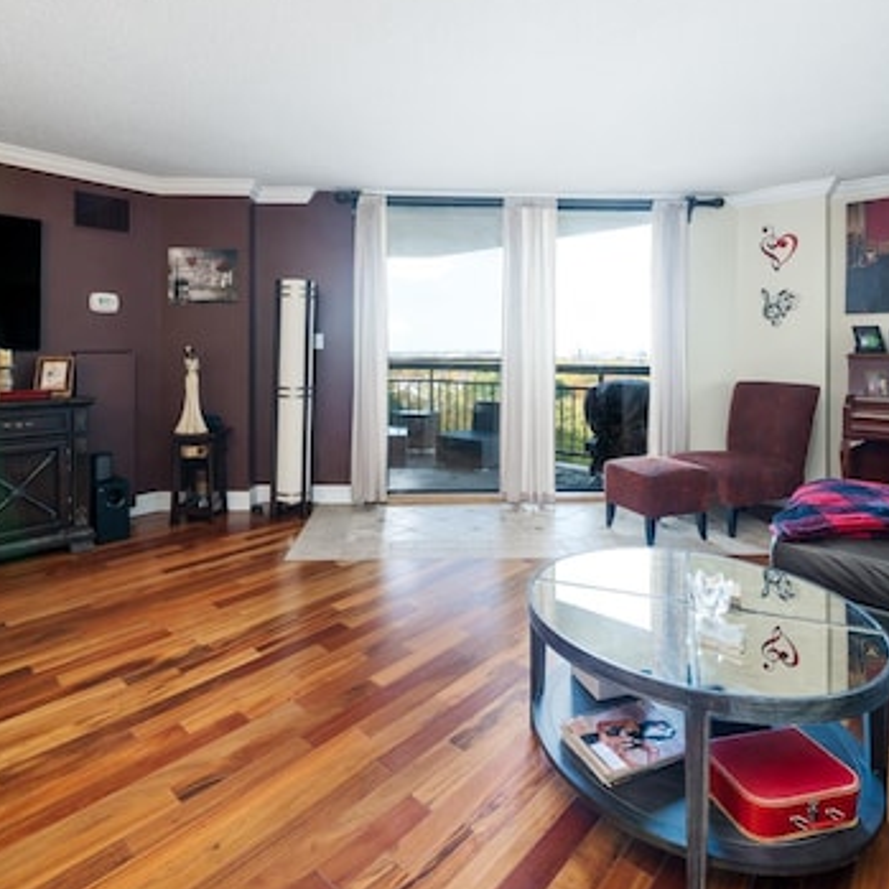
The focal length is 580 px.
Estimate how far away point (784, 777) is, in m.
1.28
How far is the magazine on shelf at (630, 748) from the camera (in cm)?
150.8
